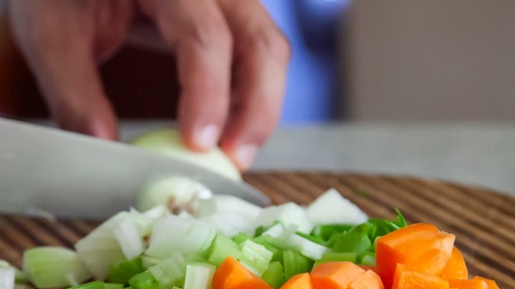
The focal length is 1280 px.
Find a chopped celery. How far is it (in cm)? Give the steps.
Location: (54, 267)
Endpoints: (23, 262), (90, 273)
Size in pixels = sqrt((90 - 23)^2 + (273 - 262)^2) = 68 px
Real size: about 2.8 cm
Depth = focal length * real size / size in pixels = 1280 * 2.8 / 68 = 52.7 cm
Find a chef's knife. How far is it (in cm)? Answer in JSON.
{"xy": [14, 166], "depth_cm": 57.3}
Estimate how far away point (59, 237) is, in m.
0.589
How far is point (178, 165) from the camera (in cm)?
58.0
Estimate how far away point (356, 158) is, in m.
0.770
